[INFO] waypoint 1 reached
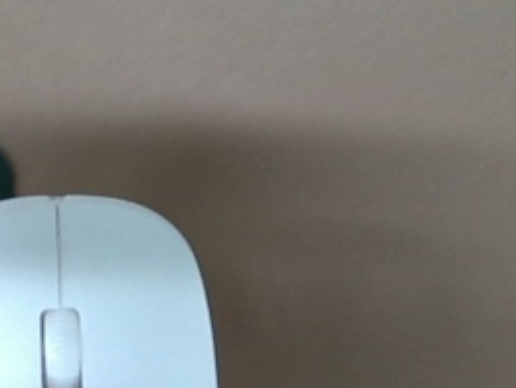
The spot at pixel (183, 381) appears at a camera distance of 14.0 centimeters.
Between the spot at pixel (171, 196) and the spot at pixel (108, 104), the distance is 3.0 centimeters.
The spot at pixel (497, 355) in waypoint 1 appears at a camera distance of 22.6 centimeters.
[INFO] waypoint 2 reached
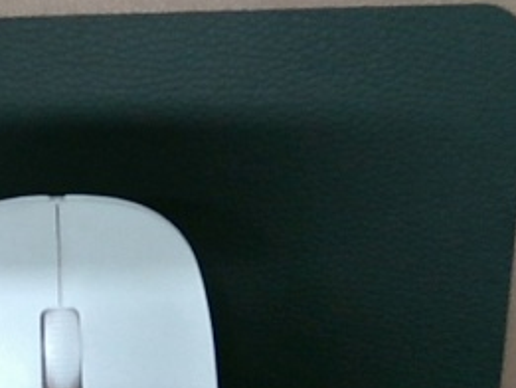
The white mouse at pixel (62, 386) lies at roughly 12.8 centimeters from the camera.
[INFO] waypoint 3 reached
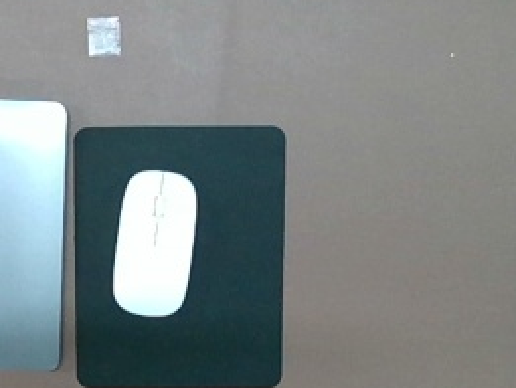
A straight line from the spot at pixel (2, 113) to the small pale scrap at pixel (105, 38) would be 9.8 centimeters long.
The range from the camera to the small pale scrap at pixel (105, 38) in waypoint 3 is 58.5 centimeters.
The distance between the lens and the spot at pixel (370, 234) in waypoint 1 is 21.5 centimeters.
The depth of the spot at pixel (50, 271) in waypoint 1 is 14.0 centimeters.
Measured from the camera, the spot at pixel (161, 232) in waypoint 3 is 59.7 centimeters away.
